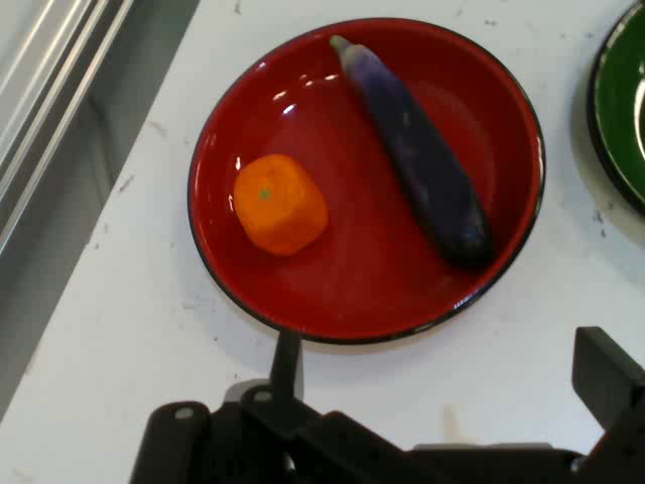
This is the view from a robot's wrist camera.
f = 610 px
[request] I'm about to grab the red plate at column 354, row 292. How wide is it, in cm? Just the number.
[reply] 24.1
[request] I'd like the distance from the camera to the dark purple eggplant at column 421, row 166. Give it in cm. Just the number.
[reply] 40.1
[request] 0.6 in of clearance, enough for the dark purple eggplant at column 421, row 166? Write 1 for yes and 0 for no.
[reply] 0
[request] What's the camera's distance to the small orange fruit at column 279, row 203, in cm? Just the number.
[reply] 40.2
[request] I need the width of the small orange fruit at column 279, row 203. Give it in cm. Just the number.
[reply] 5.6
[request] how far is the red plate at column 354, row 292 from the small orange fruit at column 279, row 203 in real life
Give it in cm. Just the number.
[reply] 8.1
